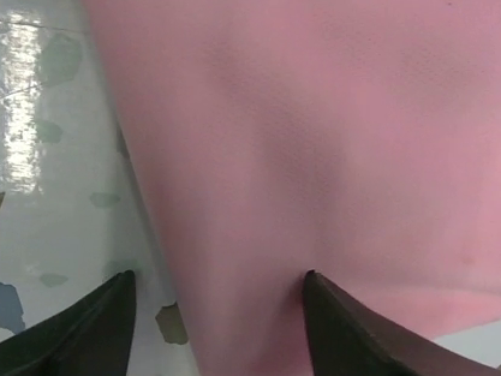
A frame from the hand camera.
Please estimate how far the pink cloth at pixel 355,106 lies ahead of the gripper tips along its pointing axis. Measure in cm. 2.8cm
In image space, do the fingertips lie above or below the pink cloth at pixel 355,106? below
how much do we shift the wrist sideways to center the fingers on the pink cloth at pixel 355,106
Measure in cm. 3.8cm to the right
